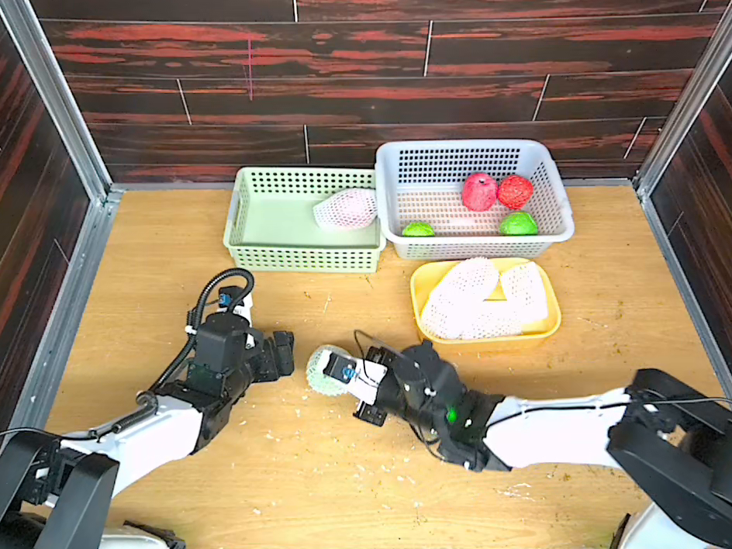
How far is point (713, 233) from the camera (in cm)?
103.7
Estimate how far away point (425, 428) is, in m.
0.705
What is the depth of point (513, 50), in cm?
99.5
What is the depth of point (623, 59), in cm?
101.7
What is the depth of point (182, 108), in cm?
109.4
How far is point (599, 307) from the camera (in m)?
1.020
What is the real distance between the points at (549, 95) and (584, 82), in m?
0.063
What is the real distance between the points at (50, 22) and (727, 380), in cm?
132.4
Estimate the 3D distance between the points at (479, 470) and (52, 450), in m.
0.447
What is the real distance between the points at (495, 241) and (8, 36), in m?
0.903
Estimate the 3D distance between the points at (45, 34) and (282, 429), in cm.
78.1
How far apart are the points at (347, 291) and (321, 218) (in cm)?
16.0
